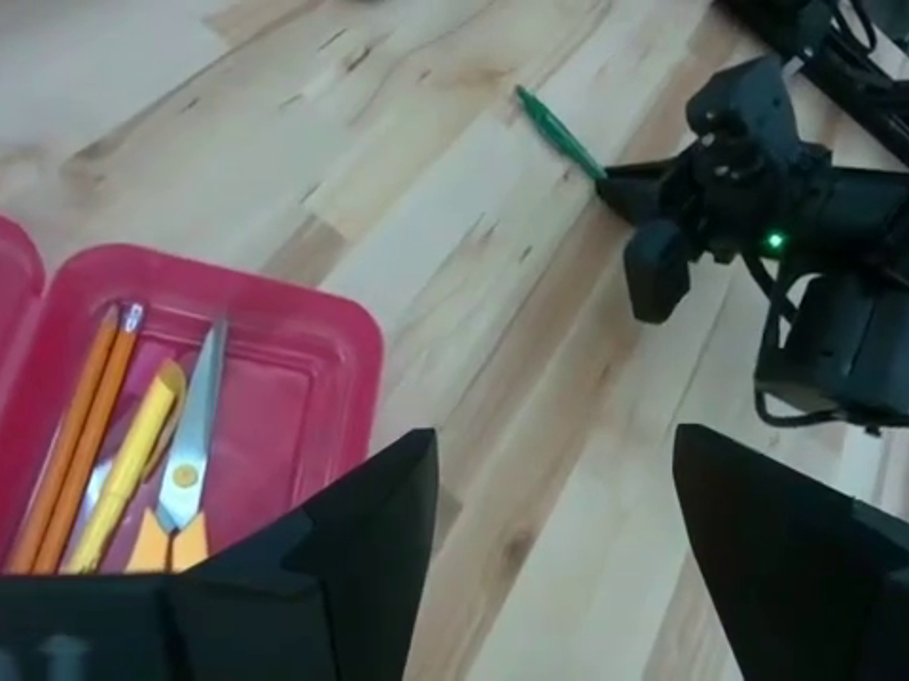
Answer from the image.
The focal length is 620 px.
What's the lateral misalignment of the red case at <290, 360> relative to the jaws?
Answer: Left 4.5 inches.
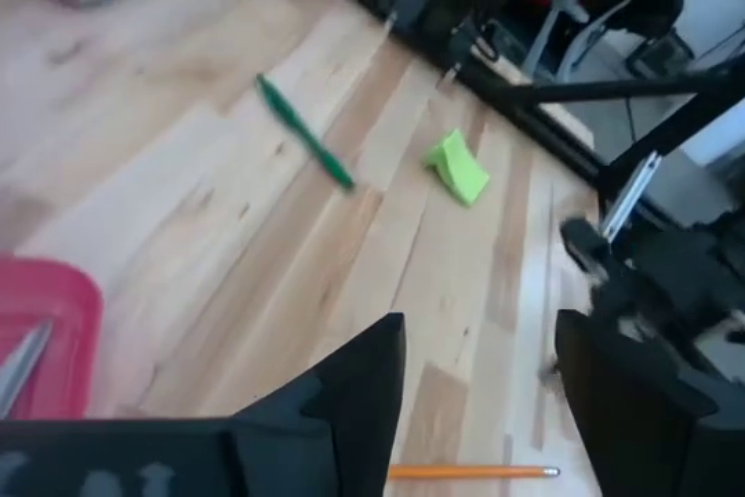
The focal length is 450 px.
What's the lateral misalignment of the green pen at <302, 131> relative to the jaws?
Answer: Left 5.5 inches.
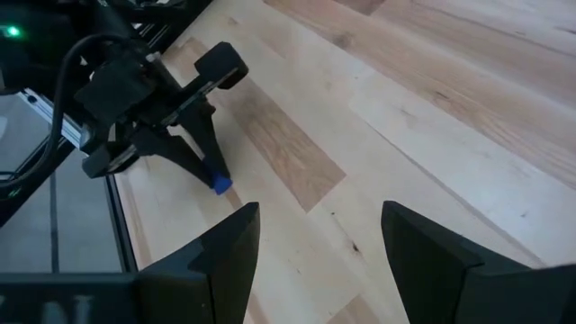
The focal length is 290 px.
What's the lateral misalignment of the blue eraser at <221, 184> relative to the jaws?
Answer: Left 3.3 inches.
